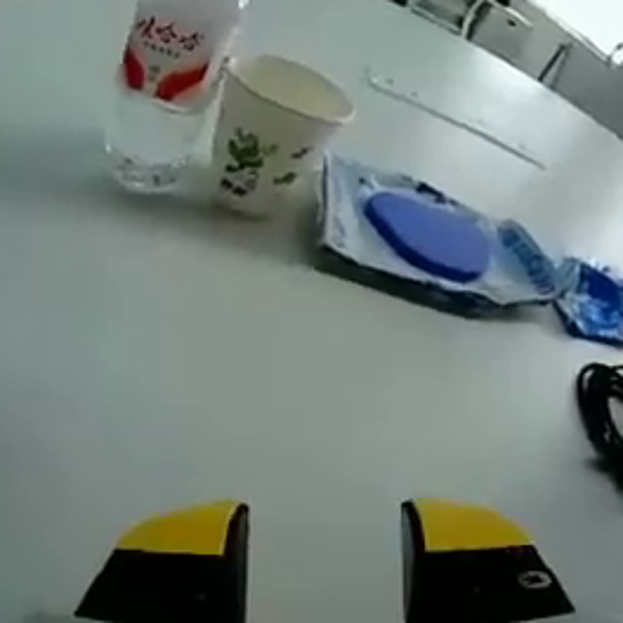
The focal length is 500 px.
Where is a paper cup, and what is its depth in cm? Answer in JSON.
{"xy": [282, 114], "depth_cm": 24.1}
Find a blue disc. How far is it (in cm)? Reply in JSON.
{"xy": [435, 237], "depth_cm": 35.1}
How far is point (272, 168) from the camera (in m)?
0.268
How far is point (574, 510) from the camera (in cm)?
25.5
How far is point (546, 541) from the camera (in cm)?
23.2
